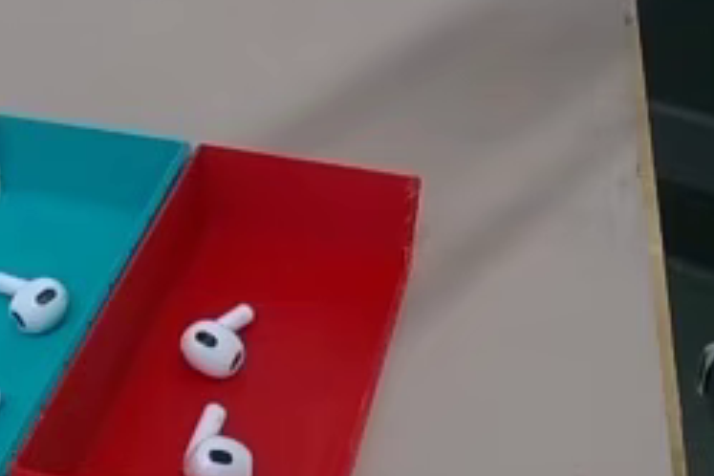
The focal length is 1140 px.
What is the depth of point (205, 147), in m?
0.355
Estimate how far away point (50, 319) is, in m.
0.321
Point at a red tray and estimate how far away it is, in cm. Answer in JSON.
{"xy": [311, 239], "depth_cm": 35.5}
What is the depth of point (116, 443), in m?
0.296
